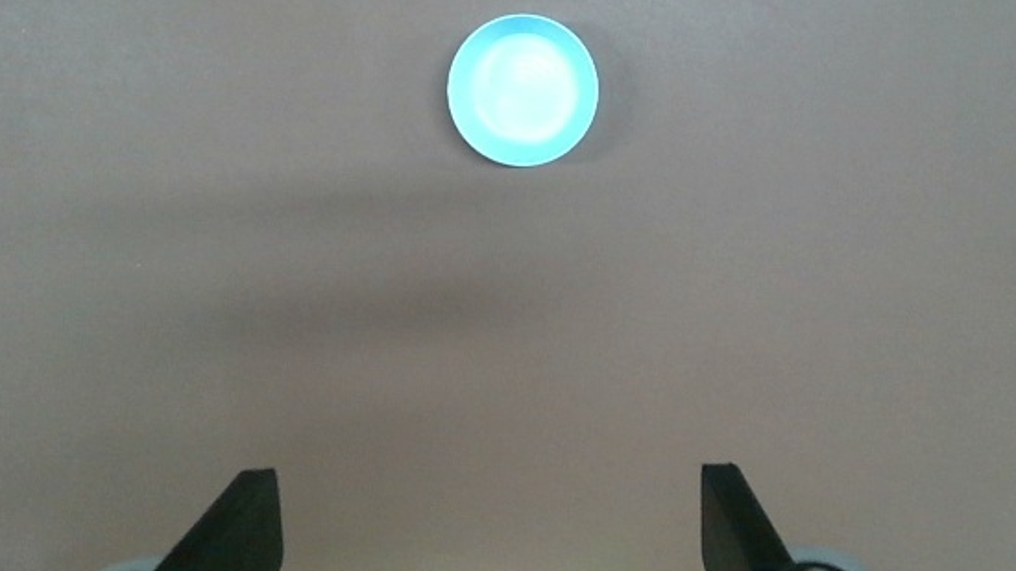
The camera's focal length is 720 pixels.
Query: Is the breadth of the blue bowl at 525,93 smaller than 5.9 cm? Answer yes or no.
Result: No.
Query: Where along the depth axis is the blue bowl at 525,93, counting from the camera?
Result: It's roughly 60.4 cm from the lens.
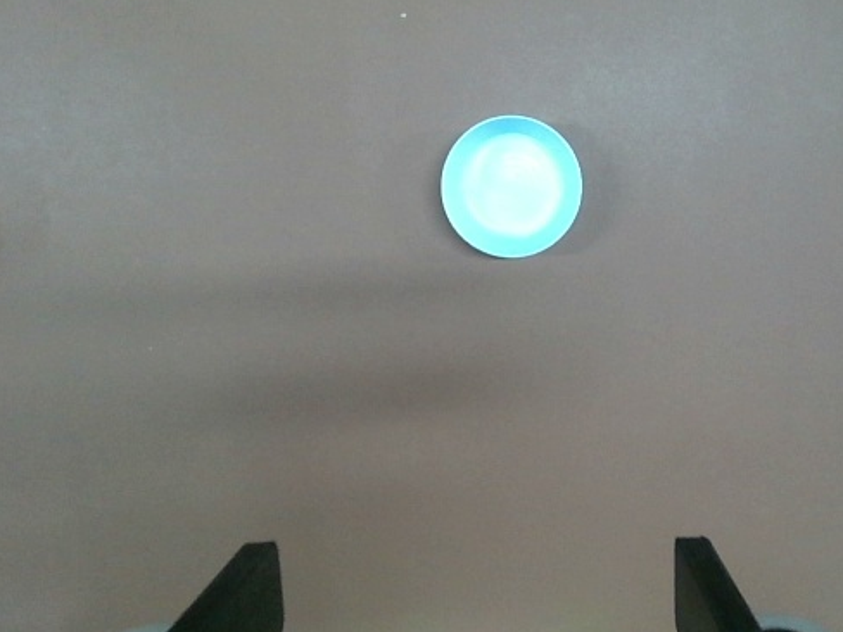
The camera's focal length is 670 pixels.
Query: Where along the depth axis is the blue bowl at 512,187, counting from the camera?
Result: It's roughly 60.2 cm from the lens.
